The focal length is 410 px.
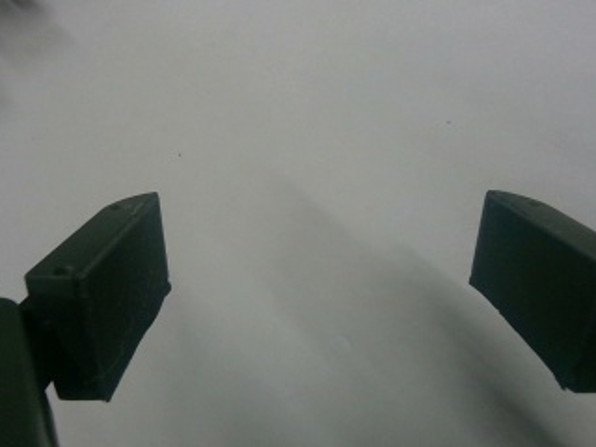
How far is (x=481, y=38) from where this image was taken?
16.6cm

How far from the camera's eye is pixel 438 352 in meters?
0.12

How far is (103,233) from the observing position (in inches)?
3.05

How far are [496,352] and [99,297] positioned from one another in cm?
10.5

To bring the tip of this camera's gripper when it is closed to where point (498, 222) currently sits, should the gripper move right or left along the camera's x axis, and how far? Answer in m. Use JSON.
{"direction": "right", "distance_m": 0.038}

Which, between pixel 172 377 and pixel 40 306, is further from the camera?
pixel 172 377

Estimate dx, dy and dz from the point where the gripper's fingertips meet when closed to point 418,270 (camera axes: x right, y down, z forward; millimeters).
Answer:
(32, 9, 19)

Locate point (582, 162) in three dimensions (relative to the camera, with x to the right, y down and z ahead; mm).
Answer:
(93, -20, 133)

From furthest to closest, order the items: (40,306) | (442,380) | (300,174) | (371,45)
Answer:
(371,45), (300,174), (442,380), (40,306)

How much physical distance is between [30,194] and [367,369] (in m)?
0.18

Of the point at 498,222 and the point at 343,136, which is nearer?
the point at 498,222

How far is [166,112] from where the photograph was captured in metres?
0.20

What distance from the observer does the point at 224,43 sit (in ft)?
0.68

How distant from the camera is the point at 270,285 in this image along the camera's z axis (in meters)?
0.14

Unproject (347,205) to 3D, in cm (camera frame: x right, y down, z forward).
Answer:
(1.8, -0.6, 14.9)

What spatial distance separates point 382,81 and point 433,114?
0.03 meters

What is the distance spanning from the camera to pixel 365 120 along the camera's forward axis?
0.16 metres

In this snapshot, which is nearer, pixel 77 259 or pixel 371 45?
pixel 77 259

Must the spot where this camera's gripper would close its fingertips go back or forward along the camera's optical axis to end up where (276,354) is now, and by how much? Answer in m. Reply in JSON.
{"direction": "forward", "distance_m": 0.019}

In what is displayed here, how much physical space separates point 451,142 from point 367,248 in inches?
2.01

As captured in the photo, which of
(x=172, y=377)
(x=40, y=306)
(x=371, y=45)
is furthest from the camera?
(x=371, y=45)

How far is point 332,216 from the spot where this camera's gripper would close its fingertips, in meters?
0.04

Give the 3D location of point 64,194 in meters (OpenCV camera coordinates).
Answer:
(-0.112, -0.014, 0.191)

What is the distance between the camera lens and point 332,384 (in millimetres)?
124

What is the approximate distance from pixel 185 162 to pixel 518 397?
5.89 inches

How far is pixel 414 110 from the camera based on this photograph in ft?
0.52

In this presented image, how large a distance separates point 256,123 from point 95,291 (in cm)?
12.4
